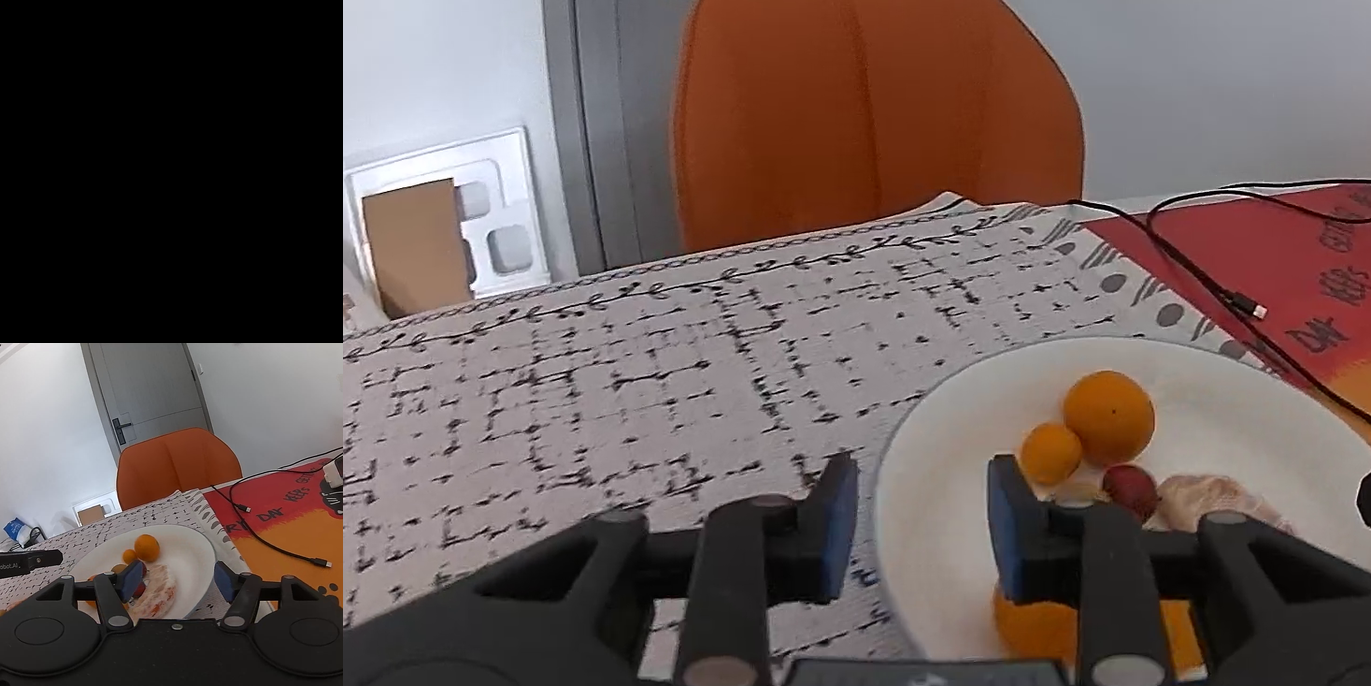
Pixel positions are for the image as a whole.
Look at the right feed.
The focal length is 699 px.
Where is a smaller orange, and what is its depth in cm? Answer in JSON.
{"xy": [1049, 453], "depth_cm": 25.2}
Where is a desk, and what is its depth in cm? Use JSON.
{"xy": [558, 393], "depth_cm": 29.9}
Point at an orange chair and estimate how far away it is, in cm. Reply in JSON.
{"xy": [872, 117], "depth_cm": 73.3}
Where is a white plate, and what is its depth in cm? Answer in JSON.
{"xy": [1241, 403], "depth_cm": 28.1}
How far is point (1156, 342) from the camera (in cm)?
30.1
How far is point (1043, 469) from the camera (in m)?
0.252
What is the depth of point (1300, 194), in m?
0.623
